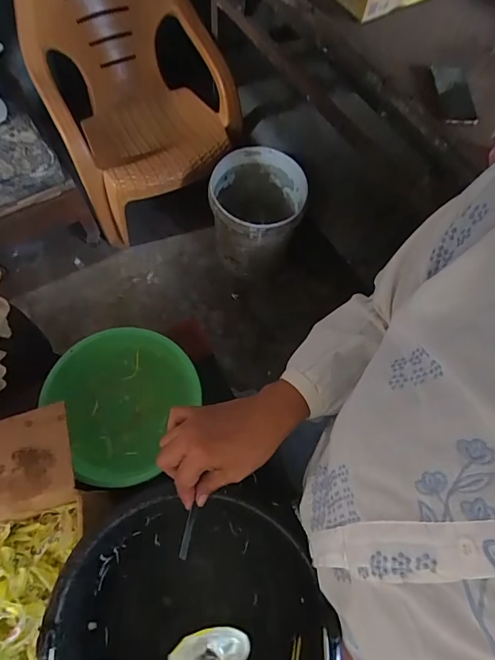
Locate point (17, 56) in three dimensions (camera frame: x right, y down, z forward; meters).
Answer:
(-0.663, -0.788, 1.182)

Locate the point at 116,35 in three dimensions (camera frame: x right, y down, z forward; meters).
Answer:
(-0.432, -0.972, 1.354)

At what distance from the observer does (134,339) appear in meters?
0.660

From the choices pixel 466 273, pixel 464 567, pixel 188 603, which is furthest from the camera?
pixel 188 603

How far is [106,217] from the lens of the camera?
137.8 centimetres

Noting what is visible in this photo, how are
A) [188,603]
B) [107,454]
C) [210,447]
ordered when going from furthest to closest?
[107,454], [188,603], [210,447]

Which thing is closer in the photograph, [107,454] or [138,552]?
[138,552]

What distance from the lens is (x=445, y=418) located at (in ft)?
0.788

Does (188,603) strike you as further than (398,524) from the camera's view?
Yes

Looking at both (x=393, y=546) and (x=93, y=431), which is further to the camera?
(x=93, y=431)

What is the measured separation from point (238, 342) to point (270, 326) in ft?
0.422

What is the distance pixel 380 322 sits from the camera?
1.426 ft

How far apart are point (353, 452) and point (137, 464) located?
42.0 centimetres

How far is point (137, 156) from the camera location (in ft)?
4.206

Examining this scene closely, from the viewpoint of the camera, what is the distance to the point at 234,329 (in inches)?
57.95

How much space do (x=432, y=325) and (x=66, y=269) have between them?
156.7 centimetres

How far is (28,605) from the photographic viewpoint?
0.523 meters

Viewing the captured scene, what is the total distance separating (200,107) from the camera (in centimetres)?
133.8

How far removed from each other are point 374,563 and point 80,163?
1251 millimetres

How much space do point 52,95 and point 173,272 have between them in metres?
0.650

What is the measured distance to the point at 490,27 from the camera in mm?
1048

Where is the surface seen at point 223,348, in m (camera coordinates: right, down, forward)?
(-0.085, 0.066, 1.452)

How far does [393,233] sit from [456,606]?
1303 mm
